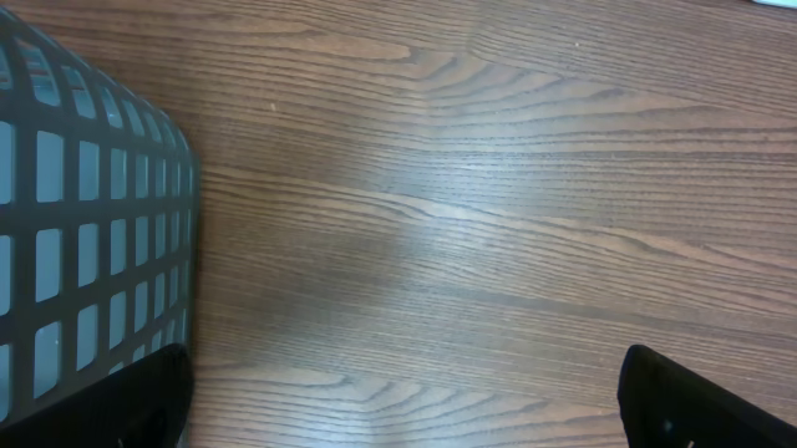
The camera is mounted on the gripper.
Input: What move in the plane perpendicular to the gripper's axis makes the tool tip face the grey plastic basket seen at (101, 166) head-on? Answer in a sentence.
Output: The move is 13.2 cm left and 1.7 cm up.
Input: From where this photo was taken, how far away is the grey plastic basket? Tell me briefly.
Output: Maybe 17.8 cm.
